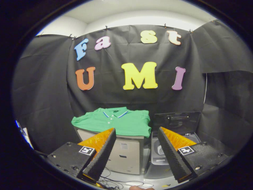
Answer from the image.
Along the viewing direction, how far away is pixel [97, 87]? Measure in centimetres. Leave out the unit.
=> 105.2
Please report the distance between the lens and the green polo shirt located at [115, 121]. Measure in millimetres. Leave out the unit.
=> 420
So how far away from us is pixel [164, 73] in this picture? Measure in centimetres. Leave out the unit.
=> 81.8
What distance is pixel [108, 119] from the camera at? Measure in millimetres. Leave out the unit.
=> 447
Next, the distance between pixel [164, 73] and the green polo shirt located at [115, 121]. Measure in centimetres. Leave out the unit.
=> 74.7
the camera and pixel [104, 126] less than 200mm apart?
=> No.
